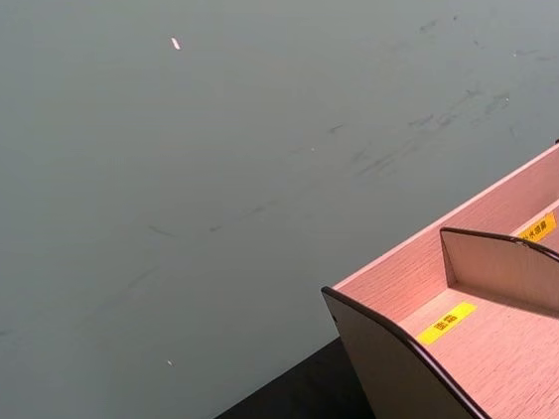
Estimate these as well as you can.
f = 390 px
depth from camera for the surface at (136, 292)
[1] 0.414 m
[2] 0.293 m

1

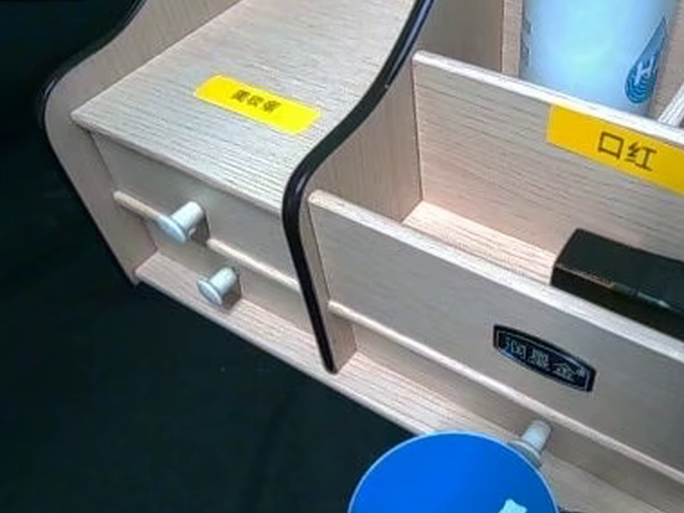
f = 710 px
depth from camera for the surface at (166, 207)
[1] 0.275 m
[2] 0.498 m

1

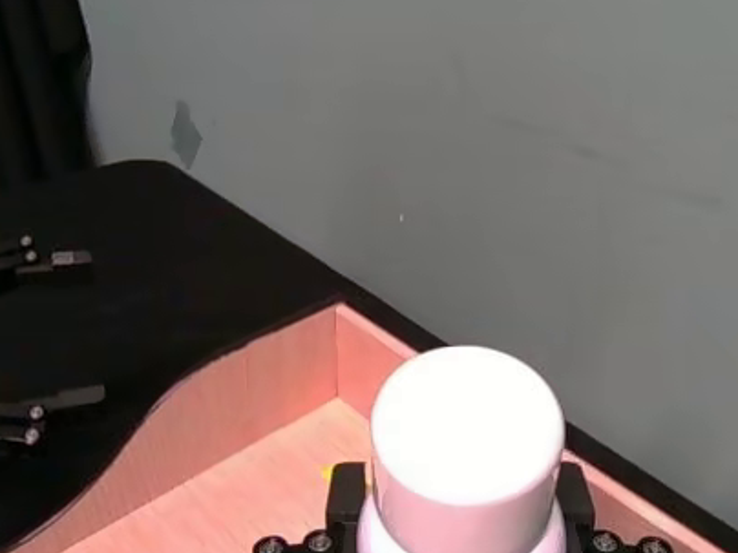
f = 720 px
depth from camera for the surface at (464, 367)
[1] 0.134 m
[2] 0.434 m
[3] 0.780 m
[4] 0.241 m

1

